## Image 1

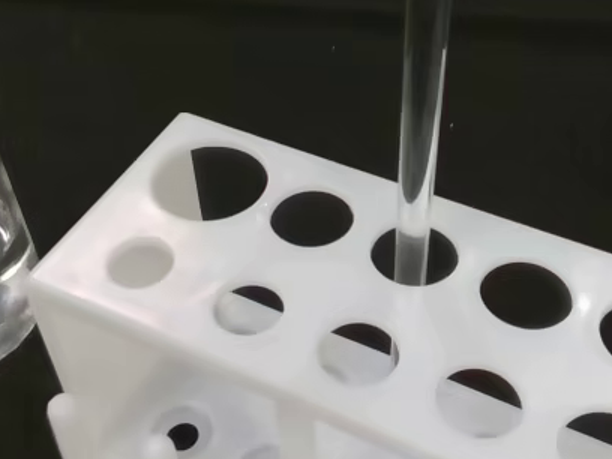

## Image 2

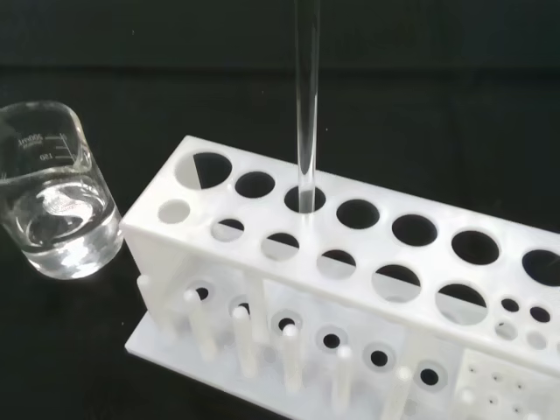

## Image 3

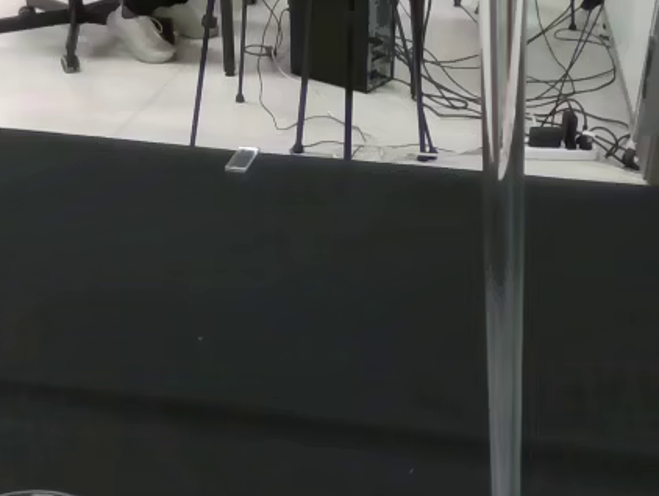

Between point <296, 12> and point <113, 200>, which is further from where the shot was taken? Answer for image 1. Point <296, 12>.
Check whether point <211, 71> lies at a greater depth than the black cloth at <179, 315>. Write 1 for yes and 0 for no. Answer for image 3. 1
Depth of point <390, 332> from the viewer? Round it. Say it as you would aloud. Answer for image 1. Twenty-one centimetres.
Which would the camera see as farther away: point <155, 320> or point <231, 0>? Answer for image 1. Point <231, 0>.
